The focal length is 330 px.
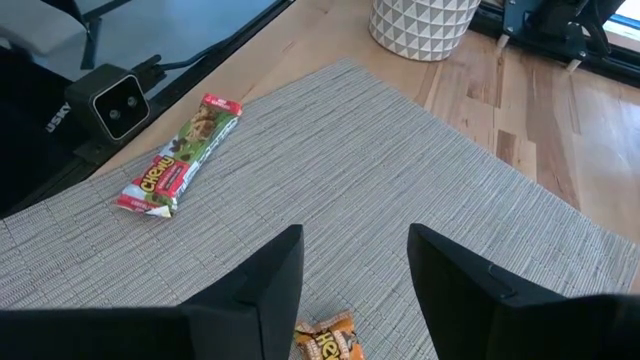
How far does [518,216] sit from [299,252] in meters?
0.278

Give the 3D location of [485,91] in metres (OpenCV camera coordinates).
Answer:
(0.204, -0.116, 0.415)

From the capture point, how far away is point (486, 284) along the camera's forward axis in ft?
0.209

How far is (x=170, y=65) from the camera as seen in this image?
341 mm

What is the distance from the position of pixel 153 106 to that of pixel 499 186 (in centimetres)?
34.2

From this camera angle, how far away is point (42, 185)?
246 millimetres

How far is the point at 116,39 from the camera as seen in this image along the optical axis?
36.2 cm

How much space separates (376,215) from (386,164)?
0.198 ft

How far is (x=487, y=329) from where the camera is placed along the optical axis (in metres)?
0.060

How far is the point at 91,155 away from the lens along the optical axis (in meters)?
0.267

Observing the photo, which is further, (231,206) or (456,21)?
(456,21)

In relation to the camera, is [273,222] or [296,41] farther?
[296,41]

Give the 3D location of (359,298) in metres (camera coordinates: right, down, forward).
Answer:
(0.023, 0.083, 0.232)

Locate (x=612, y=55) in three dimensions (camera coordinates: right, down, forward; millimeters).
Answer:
(439, -195, 495)

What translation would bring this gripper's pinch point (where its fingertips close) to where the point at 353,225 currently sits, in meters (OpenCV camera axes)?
(0.011, 0.017, 0.158)

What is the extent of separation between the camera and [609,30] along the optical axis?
22.24 inches

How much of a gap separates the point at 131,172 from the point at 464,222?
286 mm

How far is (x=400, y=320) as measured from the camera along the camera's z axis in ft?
0.744

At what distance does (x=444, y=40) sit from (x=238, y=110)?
0.278 meters

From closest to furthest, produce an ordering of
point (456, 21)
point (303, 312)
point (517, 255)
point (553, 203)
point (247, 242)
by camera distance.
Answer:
point (303, 312), point (247, 242), point (517, 255), point (553, 203), point (456, 21)

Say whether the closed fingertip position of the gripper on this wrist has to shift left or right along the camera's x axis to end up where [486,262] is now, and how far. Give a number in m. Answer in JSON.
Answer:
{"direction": "right", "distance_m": 0.027}

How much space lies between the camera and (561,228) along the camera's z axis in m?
0.299

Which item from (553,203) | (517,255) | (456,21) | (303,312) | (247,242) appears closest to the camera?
(303,312)

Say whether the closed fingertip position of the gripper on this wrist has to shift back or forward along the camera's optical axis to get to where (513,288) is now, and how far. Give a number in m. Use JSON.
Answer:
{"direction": "back", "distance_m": 0.047}

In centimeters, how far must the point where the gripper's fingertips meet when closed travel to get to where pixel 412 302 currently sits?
15.3

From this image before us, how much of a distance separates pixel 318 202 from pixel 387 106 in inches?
6.15

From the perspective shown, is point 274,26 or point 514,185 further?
point 274,26
